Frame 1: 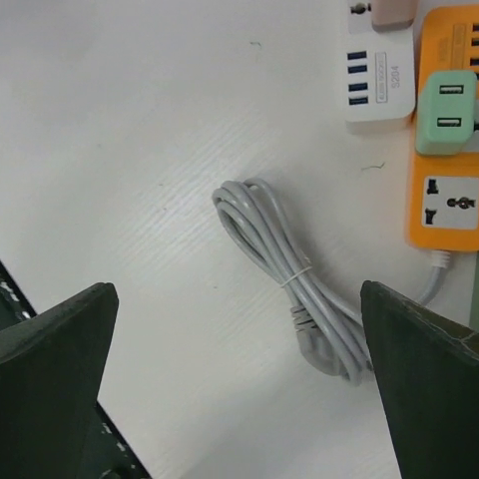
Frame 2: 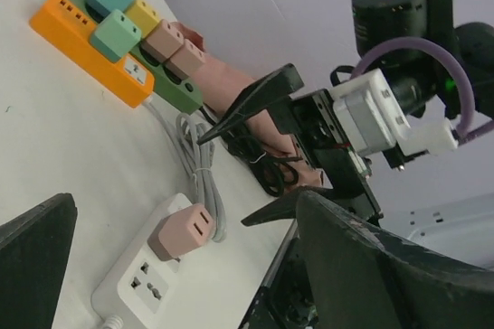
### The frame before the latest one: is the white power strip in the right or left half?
Right.

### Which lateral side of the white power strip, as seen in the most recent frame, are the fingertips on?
Right.

